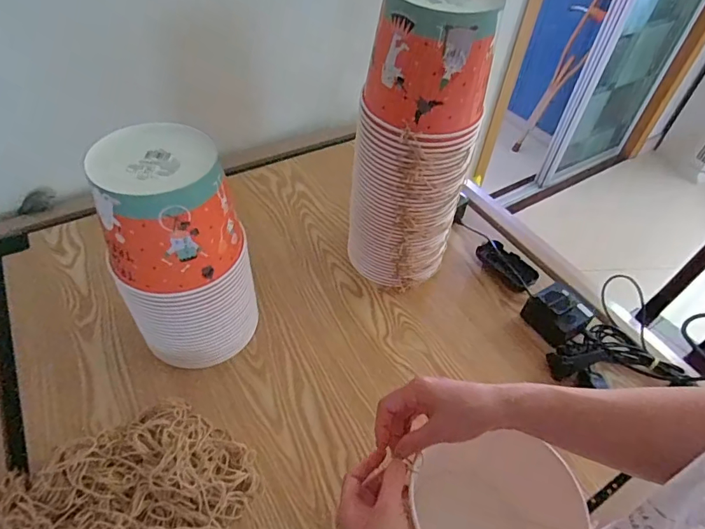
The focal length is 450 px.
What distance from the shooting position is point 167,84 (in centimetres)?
100.4

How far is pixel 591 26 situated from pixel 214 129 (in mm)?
1814

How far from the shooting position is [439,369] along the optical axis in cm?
65.9

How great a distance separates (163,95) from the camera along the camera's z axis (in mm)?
1033

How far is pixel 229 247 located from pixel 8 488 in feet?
1.195

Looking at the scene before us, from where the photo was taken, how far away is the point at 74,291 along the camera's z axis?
70.5cm

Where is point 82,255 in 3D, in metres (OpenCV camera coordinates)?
(-0.456, -0.014, 0.756)

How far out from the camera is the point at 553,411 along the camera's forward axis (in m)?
0.388

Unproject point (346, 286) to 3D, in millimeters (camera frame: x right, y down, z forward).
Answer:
(-10, 37, 747)

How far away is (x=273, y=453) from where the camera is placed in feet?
1.822

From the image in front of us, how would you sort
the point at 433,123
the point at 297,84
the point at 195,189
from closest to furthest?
the point at 195,189, the point at 433,123, the point at 297,84

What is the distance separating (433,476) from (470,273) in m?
0.363

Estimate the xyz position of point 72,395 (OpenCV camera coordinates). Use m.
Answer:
(-0.369, 0.172, 0.591)

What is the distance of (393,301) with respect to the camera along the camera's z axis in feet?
2.394

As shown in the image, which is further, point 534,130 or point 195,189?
point 534,130

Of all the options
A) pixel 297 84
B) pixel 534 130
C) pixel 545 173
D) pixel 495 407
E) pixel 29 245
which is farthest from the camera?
pixel 534 130

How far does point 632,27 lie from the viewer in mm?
1898

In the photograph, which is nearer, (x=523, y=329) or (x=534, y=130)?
(x=523, y=329)

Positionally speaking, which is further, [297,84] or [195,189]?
[297,84]

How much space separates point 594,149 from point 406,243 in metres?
2.078

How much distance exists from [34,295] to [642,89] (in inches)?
103.92

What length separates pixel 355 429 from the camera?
587mm

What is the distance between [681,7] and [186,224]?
241.5 centimetres
